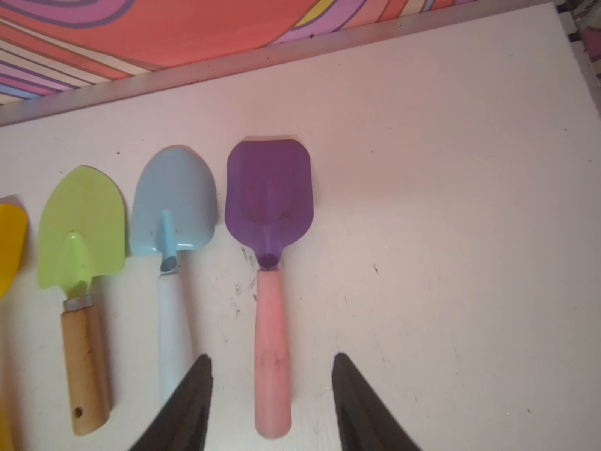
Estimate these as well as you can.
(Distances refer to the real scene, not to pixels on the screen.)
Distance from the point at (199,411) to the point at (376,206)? 7.1in
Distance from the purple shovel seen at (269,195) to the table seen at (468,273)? 6.4in
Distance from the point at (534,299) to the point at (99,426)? 13.0in
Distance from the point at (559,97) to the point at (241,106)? 10.5in
